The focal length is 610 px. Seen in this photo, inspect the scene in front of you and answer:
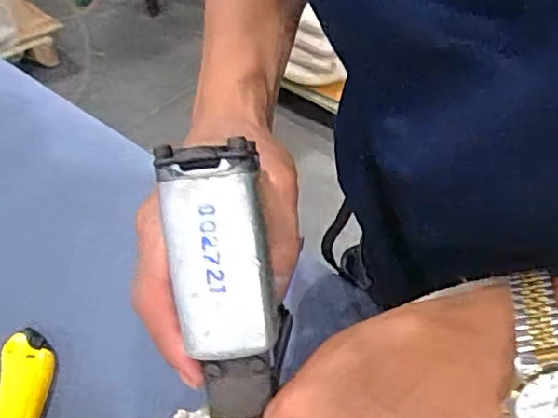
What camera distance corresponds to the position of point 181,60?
2378mm

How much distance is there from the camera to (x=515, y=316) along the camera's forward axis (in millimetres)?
229

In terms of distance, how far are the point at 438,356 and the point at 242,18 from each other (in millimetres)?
226

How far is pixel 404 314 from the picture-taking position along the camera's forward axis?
10.12 inches

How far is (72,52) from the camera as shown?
6.940 ft

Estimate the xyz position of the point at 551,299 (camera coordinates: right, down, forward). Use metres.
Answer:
(0.106, 0.035, 0.226)

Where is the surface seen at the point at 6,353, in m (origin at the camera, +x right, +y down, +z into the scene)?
(-0.205, 0.112, 0.479)

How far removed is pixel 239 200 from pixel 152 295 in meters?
0.062

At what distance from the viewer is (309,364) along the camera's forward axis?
10.46 inches

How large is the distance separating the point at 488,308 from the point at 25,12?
205.6cm

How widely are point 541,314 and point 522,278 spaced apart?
0.018 meters

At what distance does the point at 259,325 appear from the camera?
25.9cm

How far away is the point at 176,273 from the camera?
26.1 cm

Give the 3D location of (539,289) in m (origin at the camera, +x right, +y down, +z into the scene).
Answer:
(0.103, 0.032, 0.229)

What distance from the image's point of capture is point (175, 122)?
2226mm

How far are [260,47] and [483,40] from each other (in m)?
0.172

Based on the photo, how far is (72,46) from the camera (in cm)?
213.1

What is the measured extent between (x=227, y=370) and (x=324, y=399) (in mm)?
49
